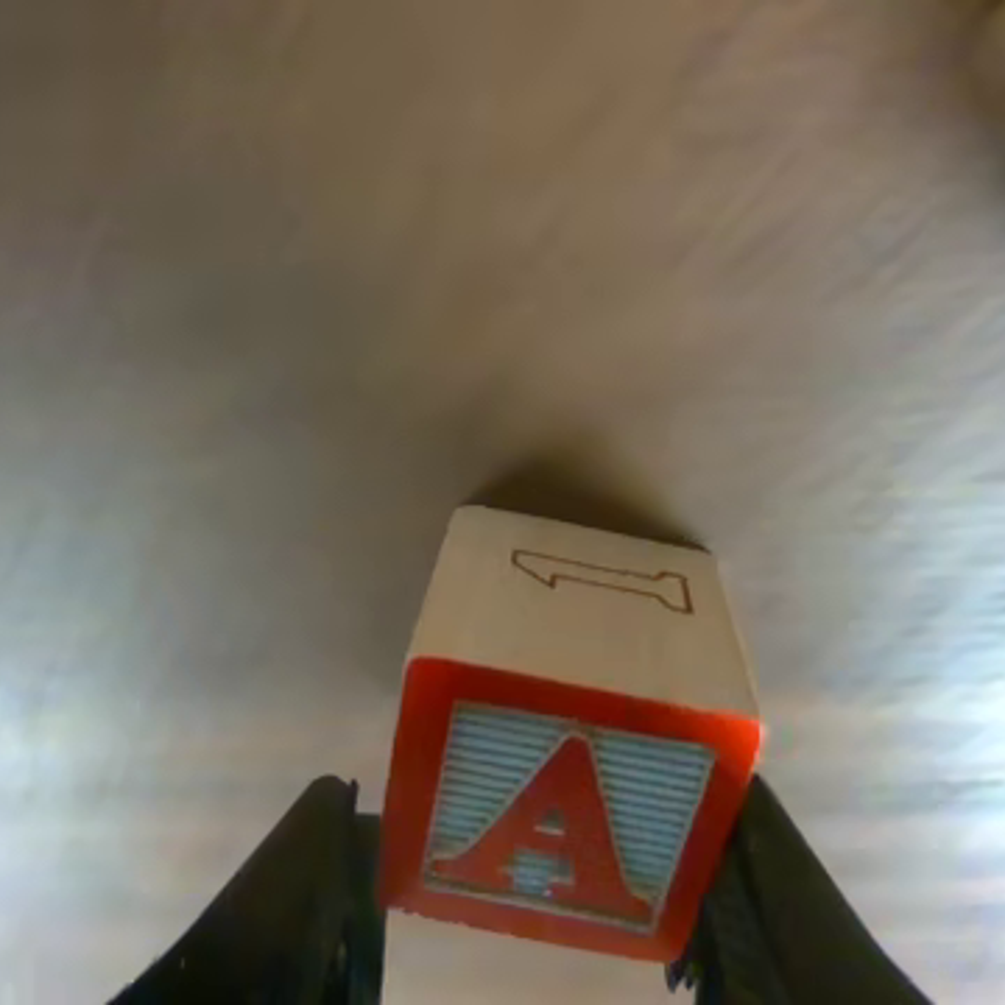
Camera-to-red-lettered block at pixel <582, 735> range?
a. 73 millimeters b. 107 millimeters
a. 73 millimeters
Judging by the image, how wide do you think the red-lettered block at pixel <582, 735> is?
29 millimeters
